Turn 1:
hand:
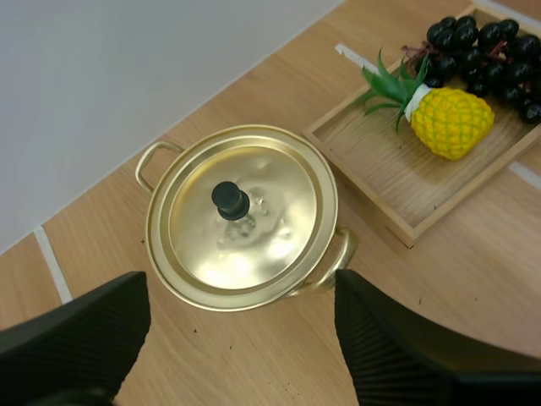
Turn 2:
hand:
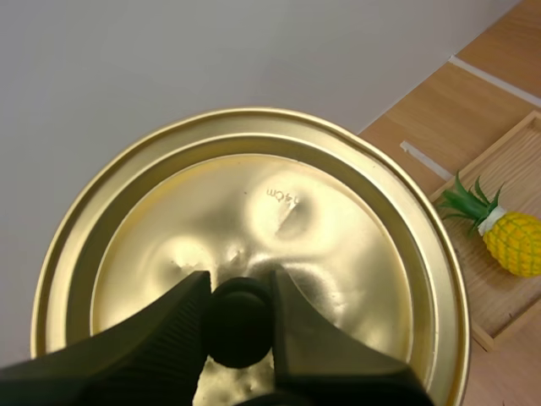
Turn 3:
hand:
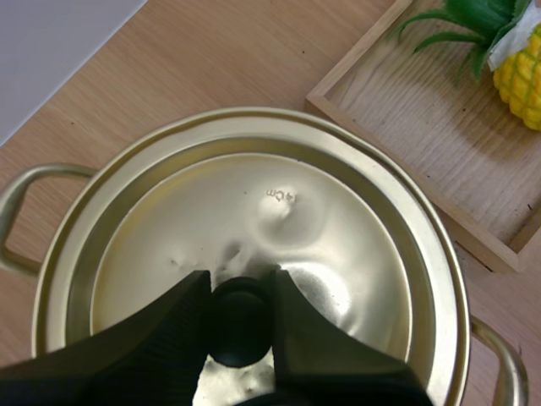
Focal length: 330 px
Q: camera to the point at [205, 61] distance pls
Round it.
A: 24 centimetres
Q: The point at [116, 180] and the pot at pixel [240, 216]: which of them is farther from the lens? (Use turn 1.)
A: The point at [116, 180]
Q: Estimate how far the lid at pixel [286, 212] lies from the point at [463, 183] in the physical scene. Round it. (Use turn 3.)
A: 13 centimetres
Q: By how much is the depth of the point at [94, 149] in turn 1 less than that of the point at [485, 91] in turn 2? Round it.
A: 9 centimetres
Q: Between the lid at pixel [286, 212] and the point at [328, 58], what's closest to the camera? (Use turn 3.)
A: The lid at pixel [286, 212]
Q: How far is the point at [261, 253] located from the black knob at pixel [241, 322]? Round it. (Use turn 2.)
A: 4 centimetres
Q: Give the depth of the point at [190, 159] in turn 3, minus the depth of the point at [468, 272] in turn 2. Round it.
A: -23 centimetres
